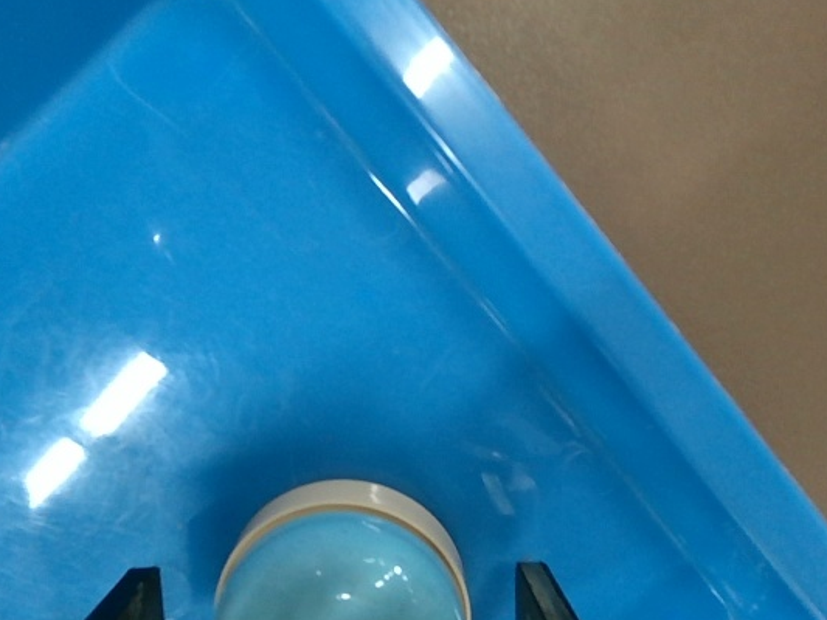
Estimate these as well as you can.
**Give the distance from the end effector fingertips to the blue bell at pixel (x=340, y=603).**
About 1.6 in.

